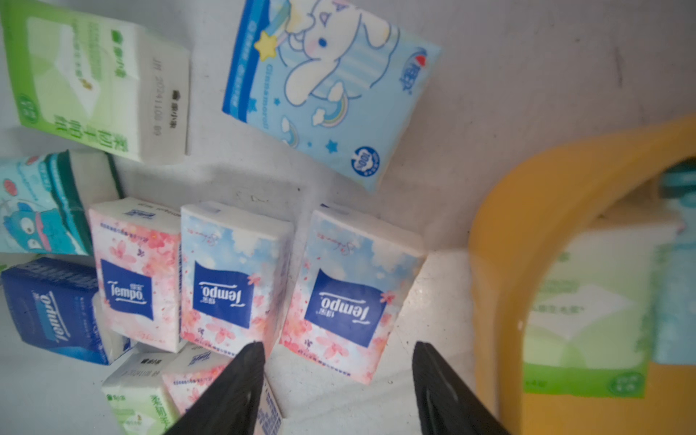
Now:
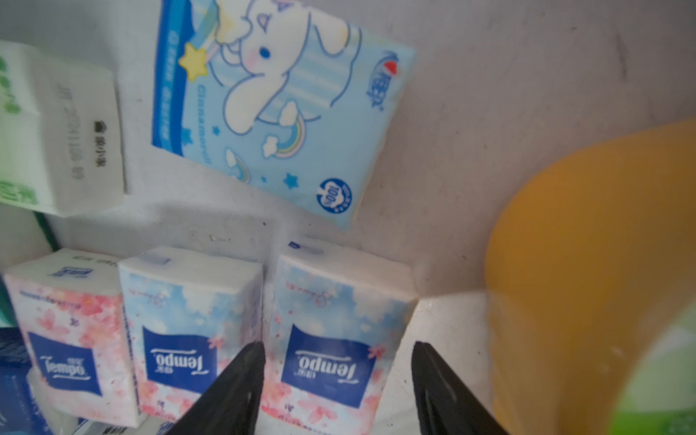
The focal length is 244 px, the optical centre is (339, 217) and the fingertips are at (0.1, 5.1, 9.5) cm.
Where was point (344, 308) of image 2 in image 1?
[363, 258]
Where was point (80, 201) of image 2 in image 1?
[156, 153]
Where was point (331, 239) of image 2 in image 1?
[355, 207]
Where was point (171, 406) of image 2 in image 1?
[209, 334]
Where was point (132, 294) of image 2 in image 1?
[190, 233]
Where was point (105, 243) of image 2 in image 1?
[162, 195]
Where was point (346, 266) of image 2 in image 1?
[368, 225]
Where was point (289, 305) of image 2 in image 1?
[318, 252]
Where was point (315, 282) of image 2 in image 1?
[342, 234]
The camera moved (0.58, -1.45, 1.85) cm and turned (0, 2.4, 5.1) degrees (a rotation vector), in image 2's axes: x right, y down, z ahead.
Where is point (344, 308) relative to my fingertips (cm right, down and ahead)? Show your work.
Match in image 1: (363, 258)
Lens distortion: small
Corrected for the turn = (363, 258) rotated by (0, -2.4, -5.1) degrees = (356, 256)
Parallax in y = 256 - 308 = -52 px
Pixels from centre = 256 - 217 = 39 px
Depth = (focal length * move down - pixels from centre * move ahead) / parallax = (244 * (-1.45) - 39 * 1.85) / (-52) = (-353.8 - 72.15) / (-52) = -425.95 / (-52) = 8.2 cm
Right of the camera ~ 0.2 cm
Down from the camera ~ 2.9 cm
Offset = (right, down, depth) - fingertips = (0.2, 2.9, 8.2) - (0.1, 5.1, 9.5) = (0.1, -2.2, -1.3) cm
Between the fingers? no
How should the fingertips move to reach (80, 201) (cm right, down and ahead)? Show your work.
Match in image 1: (156, 153)
Lens distortion: small
Corrected for the turn = (156, 153) rotated by (0, -2.4, -5.1) degrees = (134, 168)
Parallax in x = 134 - 80 = 54 px
Pixels from centre = 134 - 339 = -205 px
Depth = (focal length * move right - pixels from centre * move ahead) / parallax = (244 * 0.58 - (-205) * 1.85) / 54 = (141.52 - (-379.25)) / 54 = 520.77 / 54 = 9.6 cm
Right of the camera = (x - centre x) * depth / focal length = (80 - 339) * 9.6 / 244 = -10.2 cm
Down from the camera = (y - centre y) * depth / focal length = (201 - 217) * 9.6 / 244 = -0.6 cm
Offset = (right, down, depth) - fingertips = (-10.2, -0.6, 9.6) - (0.1, 5.1, 9.5) = (-10.3, -5.7, 0.1) cm
Between the fingers? no
